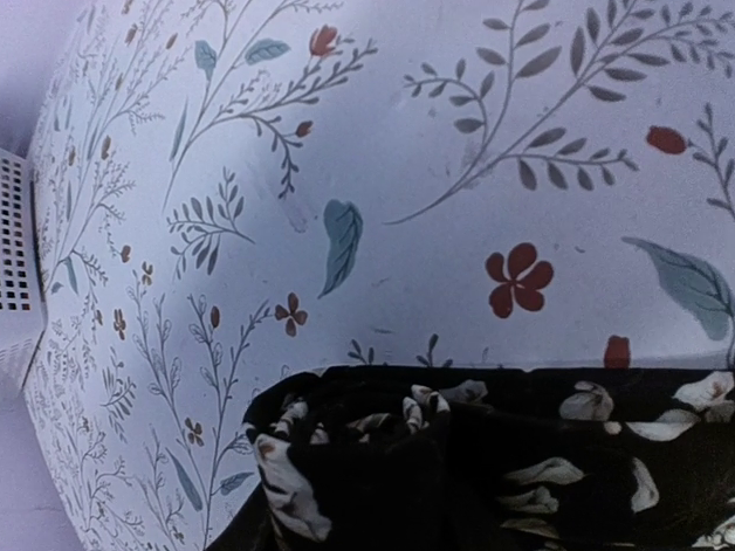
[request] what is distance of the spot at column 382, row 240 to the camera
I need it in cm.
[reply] approximately 10.5 cm
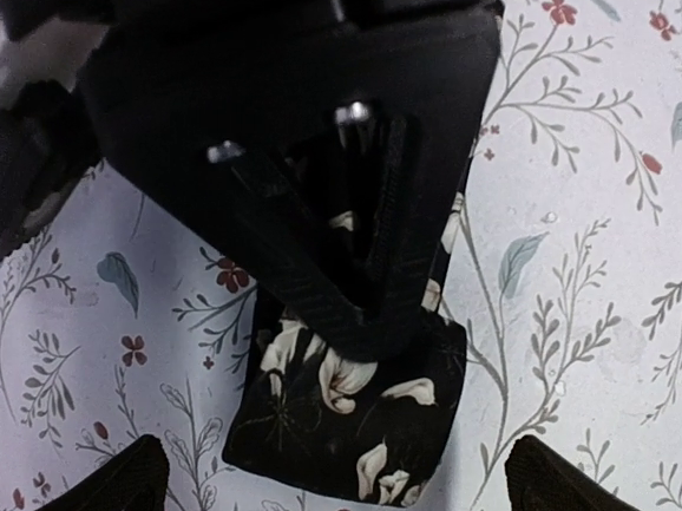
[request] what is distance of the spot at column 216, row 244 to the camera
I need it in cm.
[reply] approximately 7.4 cm
